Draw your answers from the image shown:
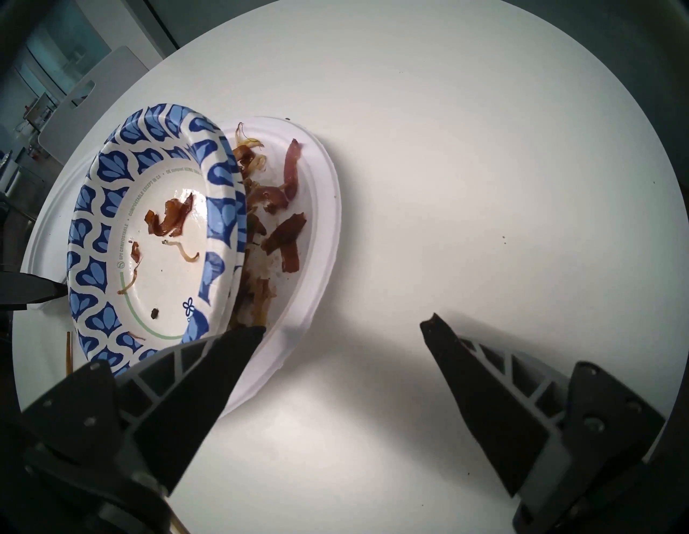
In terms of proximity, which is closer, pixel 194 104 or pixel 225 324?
pixel 225 324

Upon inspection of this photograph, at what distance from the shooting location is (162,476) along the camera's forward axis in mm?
53

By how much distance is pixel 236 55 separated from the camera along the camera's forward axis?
35.3 cm

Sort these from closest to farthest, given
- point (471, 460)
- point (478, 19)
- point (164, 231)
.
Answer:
point (471, 460) → point (164, 231) → point (478, 19)

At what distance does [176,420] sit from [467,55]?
13.53 inches

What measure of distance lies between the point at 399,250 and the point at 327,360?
0.079m

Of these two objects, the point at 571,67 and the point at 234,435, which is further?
the point at 571,67

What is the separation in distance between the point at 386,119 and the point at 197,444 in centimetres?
24.1

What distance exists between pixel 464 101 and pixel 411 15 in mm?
207

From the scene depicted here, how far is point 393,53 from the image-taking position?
253mm

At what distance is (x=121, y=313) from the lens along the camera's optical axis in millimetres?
178

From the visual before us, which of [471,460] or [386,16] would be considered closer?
[471,460]

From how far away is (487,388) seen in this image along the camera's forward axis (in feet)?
0.222

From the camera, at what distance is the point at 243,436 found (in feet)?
0.457

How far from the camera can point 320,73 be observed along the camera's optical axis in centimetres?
26.8

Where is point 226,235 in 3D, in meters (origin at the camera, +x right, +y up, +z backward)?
(-0.049, 0.011, -0.110)

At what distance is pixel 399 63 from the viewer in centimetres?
24.2

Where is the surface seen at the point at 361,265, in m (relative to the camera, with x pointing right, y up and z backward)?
(0.013, -0.002, -0.165)

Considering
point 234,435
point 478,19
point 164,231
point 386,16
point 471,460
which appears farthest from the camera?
point 386,16

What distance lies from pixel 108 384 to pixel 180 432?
0.024m

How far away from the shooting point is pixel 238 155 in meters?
0.226

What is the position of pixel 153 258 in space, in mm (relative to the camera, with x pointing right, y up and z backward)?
(-141, 2, -184)

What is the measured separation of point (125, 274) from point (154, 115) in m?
0.129
